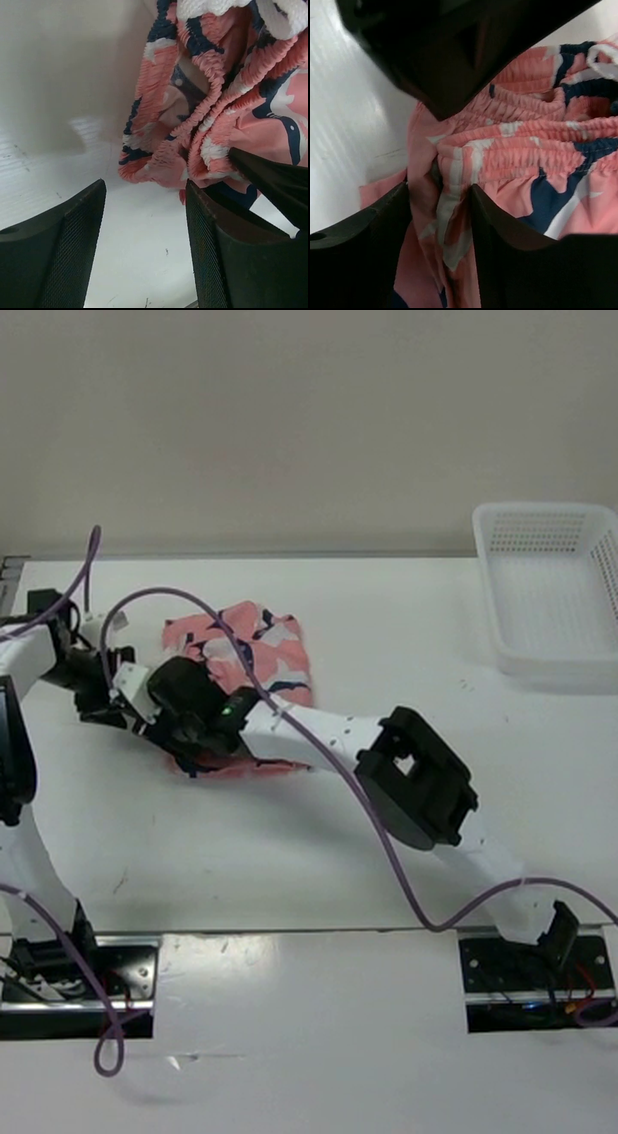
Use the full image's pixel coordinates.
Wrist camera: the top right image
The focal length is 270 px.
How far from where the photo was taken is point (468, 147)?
12.6 centimetres

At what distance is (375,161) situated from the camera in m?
0.15

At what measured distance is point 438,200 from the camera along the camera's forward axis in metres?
0.14

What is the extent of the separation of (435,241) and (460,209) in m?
0.02

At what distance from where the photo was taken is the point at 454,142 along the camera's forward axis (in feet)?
0.43

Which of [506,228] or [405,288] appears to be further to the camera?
[405,288]

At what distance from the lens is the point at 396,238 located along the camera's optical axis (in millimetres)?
114

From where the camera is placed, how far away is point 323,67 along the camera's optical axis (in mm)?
142

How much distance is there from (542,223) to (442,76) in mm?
106

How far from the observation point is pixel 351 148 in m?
0.15

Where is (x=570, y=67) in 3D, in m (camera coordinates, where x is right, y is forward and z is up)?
(0.060, 0.152, 0.049)

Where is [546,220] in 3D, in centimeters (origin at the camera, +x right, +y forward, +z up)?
(4.5, 14.8, -3.7)

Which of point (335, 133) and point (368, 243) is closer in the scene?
point (368, 243)

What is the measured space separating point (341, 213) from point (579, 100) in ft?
0.51

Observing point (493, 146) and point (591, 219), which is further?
point (591, 219)

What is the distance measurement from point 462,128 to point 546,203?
0.201 ft

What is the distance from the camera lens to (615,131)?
14.0 cm
